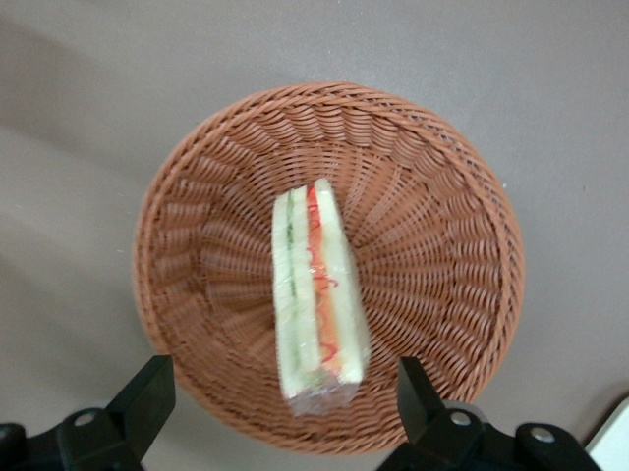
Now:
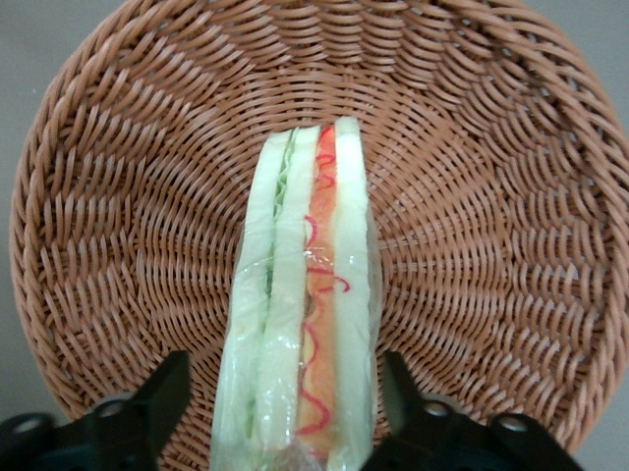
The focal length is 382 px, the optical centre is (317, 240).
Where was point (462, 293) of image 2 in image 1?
[421, 271]
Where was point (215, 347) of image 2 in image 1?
[269, 337]
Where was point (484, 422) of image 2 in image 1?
[452, 351]
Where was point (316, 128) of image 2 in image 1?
[304, 188]
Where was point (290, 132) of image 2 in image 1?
[288, 194]
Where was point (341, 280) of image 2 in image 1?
[332, 280]
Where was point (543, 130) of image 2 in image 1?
[442, 164]
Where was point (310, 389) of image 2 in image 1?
[324, 340]
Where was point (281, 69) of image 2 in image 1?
[275, 151]
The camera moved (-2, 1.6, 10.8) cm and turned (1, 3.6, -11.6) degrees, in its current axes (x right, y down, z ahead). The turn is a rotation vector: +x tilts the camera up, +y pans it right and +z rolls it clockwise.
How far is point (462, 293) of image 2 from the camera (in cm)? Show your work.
Same point in image 1: (421, 271)
Lens distortion: small
With the camera's turn undone = (421, 271) rotated by (-1, -3.6, 11.6) degrees = (387, 295)
Parallax in x = 387 - 462 = -75 px
Pixels from centre = 387 - 317 = 70 px
Depth = (focal length × move right - pixels from centre × move ahead) / parallax = (382 × (-2) - 70 × 10.8) / (-75) = (-764 - 756) / (-75) = -1520 / (-75) = 20.3 cm
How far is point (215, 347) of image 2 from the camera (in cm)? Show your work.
Same point in image 1: (269, 337)
Lens distortion: small
With the camera's turn undone = (269, 337) rotated by (-1, -3.6, 11.6) degrees = (225, 331)
Parallax in y = 331 - 347 = -16 px
Pixels from centre = 331 - 240 = 91 px
Depth = (focal length × move down - pixels from centre × move ahead) / parallax = (382 × 1.6 - 91 × 10.8) / (-16) = (611.2 - 982.8) / (-16) = -371.6 / (-16) = 23.2 cm
